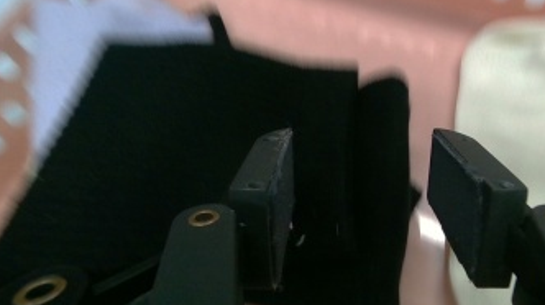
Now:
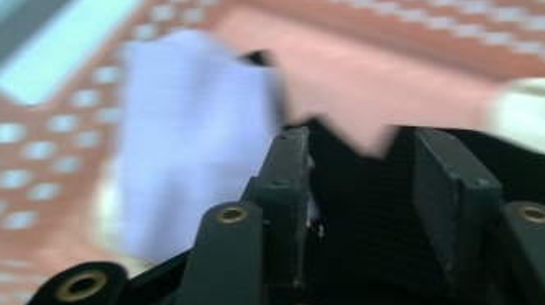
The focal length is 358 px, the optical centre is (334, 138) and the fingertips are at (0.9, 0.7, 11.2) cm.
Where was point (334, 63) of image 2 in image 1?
[293, 16]
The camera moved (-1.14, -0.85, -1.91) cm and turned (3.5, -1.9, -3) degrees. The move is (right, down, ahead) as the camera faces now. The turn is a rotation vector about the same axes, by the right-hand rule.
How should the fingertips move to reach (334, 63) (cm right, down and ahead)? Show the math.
In image 1: (293, 16)
Lens distortion: small
Corrected for the turn = (293, 16) rotated by (-3.5, 1.9, 3) degrees = (311, 39)
Disparity in y = 39 − 63 = -24 px
Pixels from centre = 39 − 138 = -99 px
Depth = (focal length × move down − pixels from centre × move ahead) / disparity = (358 × (-0.85) − (-99) × (-1.91)) / (-24) = (-304.3 − 189.09) / (-24) = -493.39 / (-24) = 20.6 cm
Right of the camera = (x − centre x) × depth / focal length = (334 − 334) × 20.6 / 358 = 0.0 cm
Down from the camera = (y − centre y) × depth / focal length = (63 − 138) × 20.6 / 358 = -4.3 cm
Offset = (right, down, depth) − fingertips = (0.0, -4.3, 20.6) − (0.9, 0.7, 11.2) = (-0.9, -5.0, 9.4) cm
If I closed now, would that point be between the fingertips? no
